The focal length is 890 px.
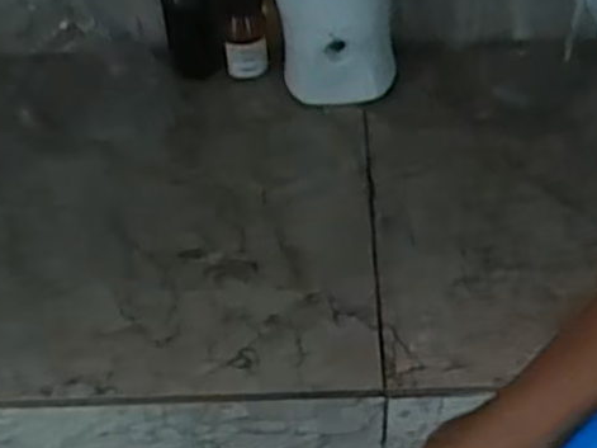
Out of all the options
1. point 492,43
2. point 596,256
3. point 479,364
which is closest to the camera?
point 479,364

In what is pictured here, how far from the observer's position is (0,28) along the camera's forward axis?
69.9 cm

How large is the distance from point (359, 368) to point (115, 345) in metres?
0.145

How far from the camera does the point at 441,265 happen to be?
0.557 meters

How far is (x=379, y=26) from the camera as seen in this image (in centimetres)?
62.5

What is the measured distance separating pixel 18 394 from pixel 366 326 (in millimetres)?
204

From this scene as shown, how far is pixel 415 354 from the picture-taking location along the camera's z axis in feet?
1.695

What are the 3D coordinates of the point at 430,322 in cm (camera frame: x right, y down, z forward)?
(8.0, 6.0, 53.3)

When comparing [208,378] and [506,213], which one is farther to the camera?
[506,213]

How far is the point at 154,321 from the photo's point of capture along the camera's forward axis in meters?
0.539

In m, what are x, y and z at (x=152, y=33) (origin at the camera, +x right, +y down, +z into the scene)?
(-0.112, -0.146, 0.693)

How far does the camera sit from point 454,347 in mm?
521

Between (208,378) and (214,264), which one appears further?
(214,264)

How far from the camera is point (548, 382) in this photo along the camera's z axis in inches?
13.50

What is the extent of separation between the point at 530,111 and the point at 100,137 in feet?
1.027

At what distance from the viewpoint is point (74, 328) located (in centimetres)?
53.8

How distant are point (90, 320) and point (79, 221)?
0.086m

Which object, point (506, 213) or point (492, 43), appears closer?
point (506, 213)

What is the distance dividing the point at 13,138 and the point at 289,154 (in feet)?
0.645

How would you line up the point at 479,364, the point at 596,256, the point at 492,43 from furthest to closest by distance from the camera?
the point at 492,43, the point at 596,256, the point at 479,364

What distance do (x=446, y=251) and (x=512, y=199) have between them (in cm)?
6.7

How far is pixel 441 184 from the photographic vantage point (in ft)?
1.986

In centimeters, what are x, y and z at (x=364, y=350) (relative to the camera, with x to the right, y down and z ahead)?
(3.9, 7.4, 51.7)
